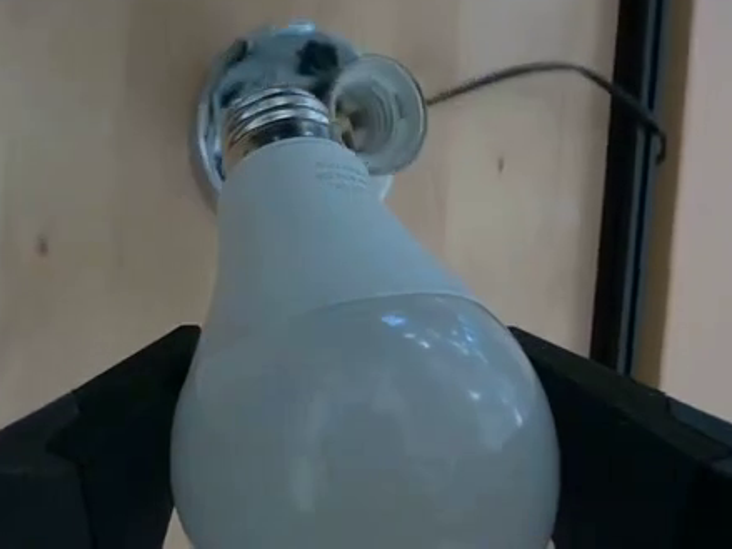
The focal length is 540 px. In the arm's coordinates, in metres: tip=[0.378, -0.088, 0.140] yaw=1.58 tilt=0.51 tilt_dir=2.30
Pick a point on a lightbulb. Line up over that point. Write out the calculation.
Lightbulb: pixel (364, 349)
Where the gripper would land: (191, 283)
Error right in the picture ≈ -0.017 m (measured in the arm's xy plane; from this camera angle, the point appears right of the landing spot)
Error up in the picture ≈ 0.007 m (measured in the arm's xy plane; from this camera angle, the point appears below the landing spot)
Picture right, in the arm's axes = (cos(yaw), sin(yaw)) = (cos(1.58), sin(1.58)) = (-0.009, 1.000)
Picture up, in the arm's axes = (-sin(yaw), cos(yaw)) = (-1.000, -0.009)
Move = error right × picture right + error up × picture up = -0.017 × (-0.009, 1.000) + 0.007 × (-1.000, -0.009) = (-0.007, -0.017) m
Goal = tip + move = (0.378, -0.088) + (-0.007, -0.017) = (0.371, -0.105) m
Distance to move = √((-0.007)² + (-0.017)²) = 0.018 m
Lined up already (within 0.02 m)? 0.018 < 0.02, so yes
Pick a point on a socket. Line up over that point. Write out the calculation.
Socket: pixel (372, 107)
Where the gripper would land: (191, 283)
Error right in the picture ≈ 0.049 m
Error up in the picture ≈ 0.067 m
Picture right, in the arm's axes = (cos(yaw), sin(yaw)) = (cos(1.58), sin(1.58)) = (-0.009, 1.000)
Picture up, in the arm's axes = (-sin(yaw), cos(yaw)) = (-1.000, -0.009)
Move = error right × picture right + error up × picture up = 0.049 × (-0.009, 1.000) + 0.067 × (-1.000, -0.009) = (-0.067, 0.048) m
Goal = tip + move = (0.378, -0.088) + (-0.067, 0.048) = (0.311, -0.040) m
Distance to move = √((-0.067)² + 0.048²) = 0.082 m
Lined up already (within 0.02 m)? 0.082 ≥ 0.02, so no
